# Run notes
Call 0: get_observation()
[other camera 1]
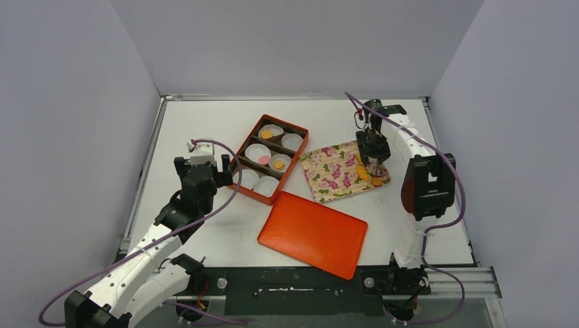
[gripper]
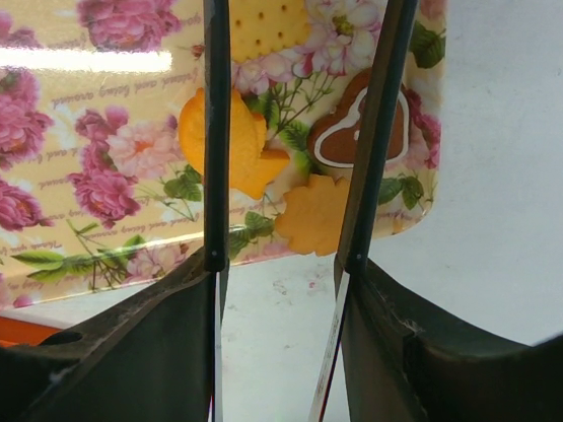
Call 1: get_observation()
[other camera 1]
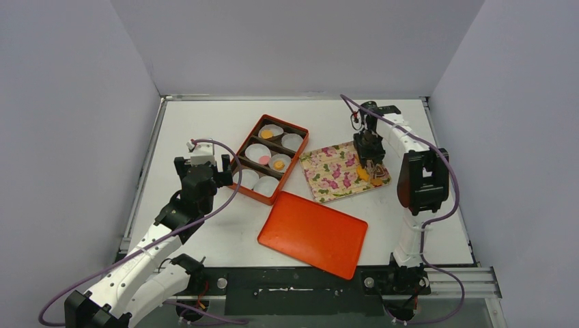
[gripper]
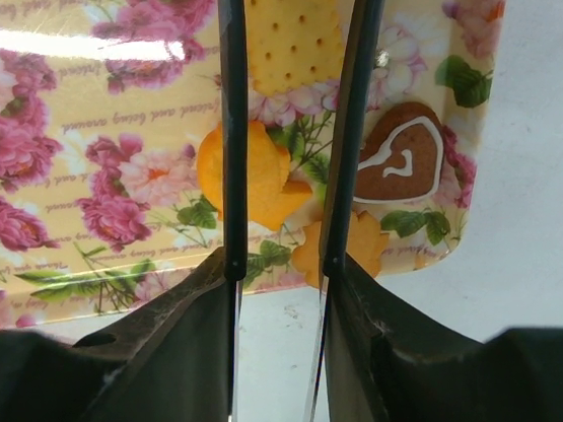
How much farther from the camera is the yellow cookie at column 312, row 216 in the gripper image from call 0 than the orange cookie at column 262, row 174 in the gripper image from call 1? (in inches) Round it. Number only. 2
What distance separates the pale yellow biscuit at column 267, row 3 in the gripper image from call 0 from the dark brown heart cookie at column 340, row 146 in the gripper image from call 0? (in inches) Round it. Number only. 3
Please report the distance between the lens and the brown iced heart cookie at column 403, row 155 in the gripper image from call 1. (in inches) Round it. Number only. 7
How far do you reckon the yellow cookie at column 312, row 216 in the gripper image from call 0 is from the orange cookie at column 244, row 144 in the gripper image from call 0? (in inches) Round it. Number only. 2
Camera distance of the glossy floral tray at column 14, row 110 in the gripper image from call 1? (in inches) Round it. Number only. 6
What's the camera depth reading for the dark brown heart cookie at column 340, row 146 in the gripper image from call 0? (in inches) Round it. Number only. 8
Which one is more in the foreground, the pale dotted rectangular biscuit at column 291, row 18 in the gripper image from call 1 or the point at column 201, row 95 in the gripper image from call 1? pale dotted rectangular biscuit at column 291, row 18 in the gripper image from call 1
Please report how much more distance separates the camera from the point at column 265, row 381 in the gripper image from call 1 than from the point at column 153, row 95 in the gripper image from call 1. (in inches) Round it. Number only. 6
